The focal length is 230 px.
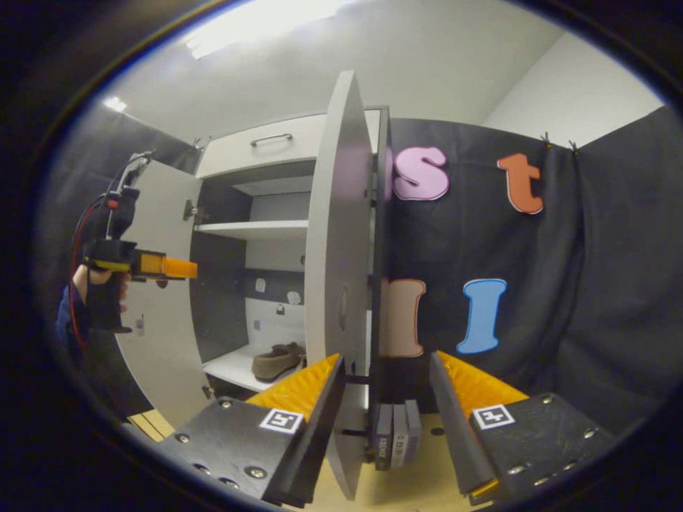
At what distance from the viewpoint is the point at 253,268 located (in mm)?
789

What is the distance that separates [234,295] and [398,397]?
0.684m

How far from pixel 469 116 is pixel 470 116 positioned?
20mm

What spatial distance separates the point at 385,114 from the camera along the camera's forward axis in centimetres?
40.8

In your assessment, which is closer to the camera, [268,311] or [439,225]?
[439,225]

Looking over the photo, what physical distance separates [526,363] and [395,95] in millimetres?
2371

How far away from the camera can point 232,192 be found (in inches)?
26.51

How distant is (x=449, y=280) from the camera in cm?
61.3

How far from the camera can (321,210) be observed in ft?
0.524

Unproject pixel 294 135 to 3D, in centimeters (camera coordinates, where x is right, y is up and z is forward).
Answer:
(-11.9, 30.8, 45.1)

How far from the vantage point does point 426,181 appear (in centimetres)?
65.4

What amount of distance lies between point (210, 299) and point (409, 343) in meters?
0.632

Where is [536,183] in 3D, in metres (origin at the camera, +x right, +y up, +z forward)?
(0.670, 0.306, 0.556)

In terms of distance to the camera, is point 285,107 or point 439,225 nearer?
point 439,225

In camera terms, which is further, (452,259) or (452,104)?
(452,104)

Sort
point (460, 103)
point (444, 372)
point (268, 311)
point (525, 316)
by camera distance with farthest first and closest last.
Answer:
1. point (460, 103)
2. point (268, 311)
3. point (525, 316)
4. point (444, 372)

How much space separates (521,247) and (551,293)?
0.214 metres

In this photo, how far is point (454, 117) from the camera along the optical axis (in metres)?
1.771

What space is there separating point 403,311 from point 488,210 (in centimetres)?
44.8

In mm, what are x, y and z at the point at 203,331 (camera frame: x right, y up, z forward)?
(-425, -245, 564)

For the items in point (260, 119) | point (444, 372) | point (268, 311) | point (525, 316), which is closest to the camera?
point (444, 372)

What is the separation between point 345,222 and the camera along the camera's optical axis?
210mm

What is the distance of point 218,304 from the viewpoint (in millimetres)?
651
